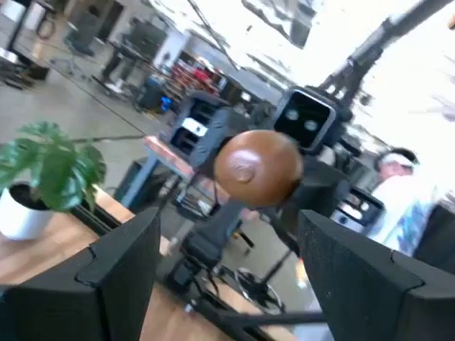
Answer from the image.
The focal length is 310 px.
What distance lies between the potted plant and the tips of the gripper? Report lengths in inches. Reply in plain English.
Distance from the claw tips to the potted plant is estimated at 17.3 inches.
